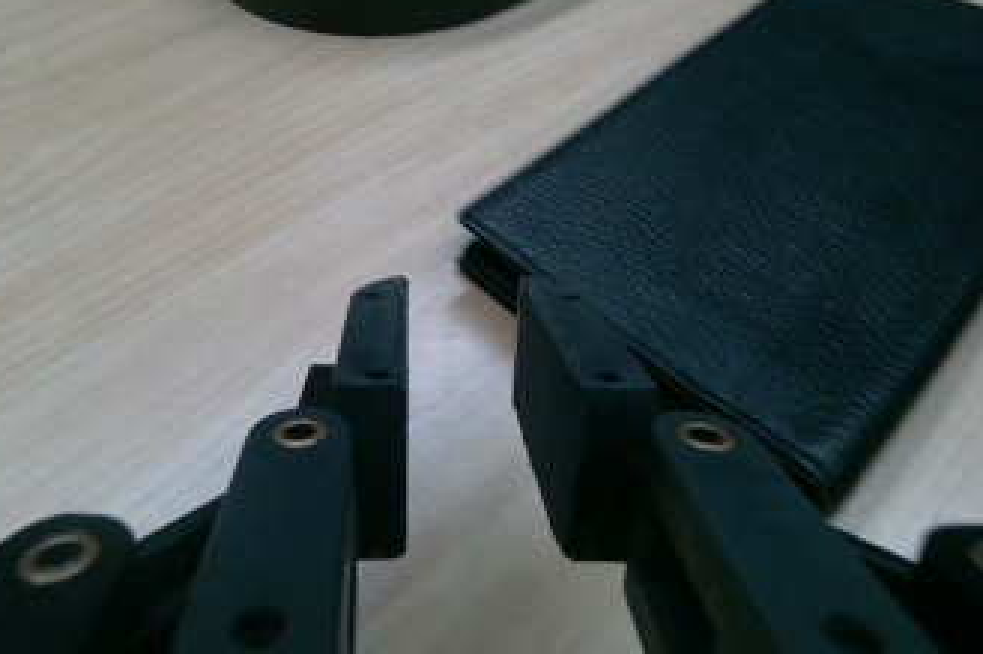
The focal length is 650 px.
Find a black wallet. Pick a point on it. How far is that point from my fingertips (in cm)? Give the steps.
Where the fingertips would meet: at (455, 339), depth ≈ 11.4 cm
Black wallet: at (781, 213), depth ≈ 15.3 cm
Ahead = object depth - fingertip depth = 15.3 - 11.4 = 3.9 cm
Right of the fingertips ≈ 8.0 cm
Down from the fingertips ≈ -2.7 cm
Total distance = √(ahead² + right² + down²) = √(3.9² + 8.0² + (-2.7)²) = 9.3 cm
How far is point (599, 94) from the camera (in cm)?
21.0
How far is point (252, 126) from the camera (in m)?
0.20
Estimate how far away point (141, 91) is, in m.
0.21
